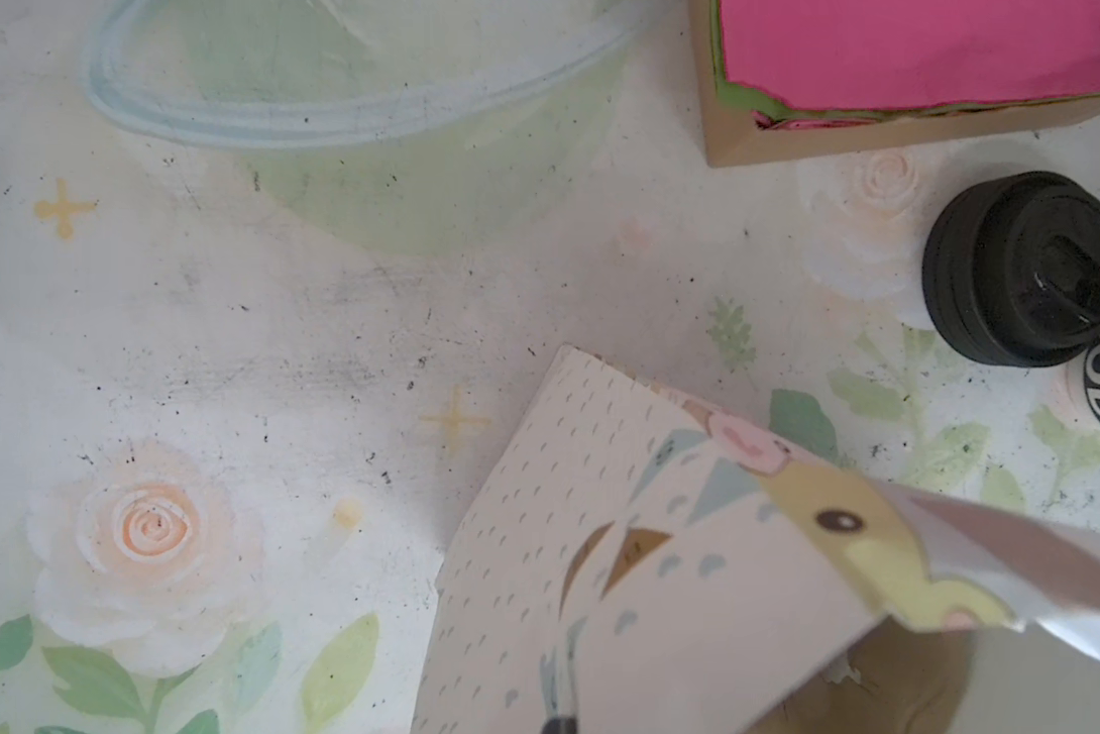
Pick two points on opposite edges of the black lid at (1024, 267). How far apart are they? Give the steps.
Actual size: about 8.7 cm
Edge pixels: (1004, 178), (1046, 365)
Size in pixels = sqrt((1046 - 1004)^2 + (365 - 178)^2) = 192 px
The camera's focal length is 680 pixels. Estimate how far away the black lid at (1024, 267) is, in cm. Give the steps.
Depth = focal length * actual size / size in pixels = 680 * 8.7 / 192 = 30.8 cm
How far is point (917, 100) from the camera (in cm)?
29.7
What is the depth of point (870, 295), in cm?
34.7
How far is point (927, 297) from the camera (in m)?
0.347
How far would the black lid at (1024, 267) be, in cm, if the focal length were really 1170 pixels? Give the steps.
Depth = focal length * actual size / size in pixels = 1170 * 8.7 / 192 = 53.0 cm
